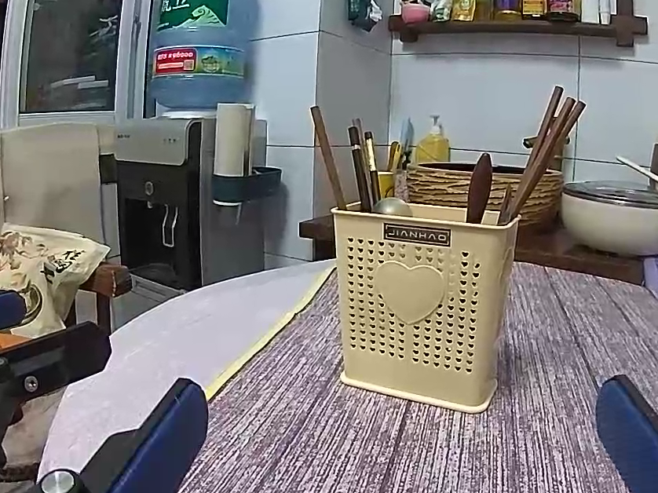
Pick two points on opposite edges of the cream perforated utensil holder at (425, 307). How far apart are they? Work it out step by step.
Actual span ≈ 13.4 cm
Edge pixels: (339, 295), (502, 314)
Span in the image = sqrt((502 - 339)^2 + (314 - 295)^2) = 164 px
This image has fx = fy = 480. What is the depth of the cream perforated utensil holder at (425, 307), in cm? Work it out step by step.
Distance from the camera = focal length * actual span / span in the image = 480 * 13.4 / 164 = 39.2 cm
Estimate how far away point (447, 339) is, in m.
0.372
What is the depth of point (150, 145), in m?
1.051
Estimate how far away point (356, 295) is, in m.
0.394
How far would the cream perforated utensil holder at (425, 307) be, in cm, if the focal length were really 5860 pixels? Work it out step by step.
Distance from the camera = focal length * actual span / span in the image = 5860 * 13.4 / 164 = 478.8 cm
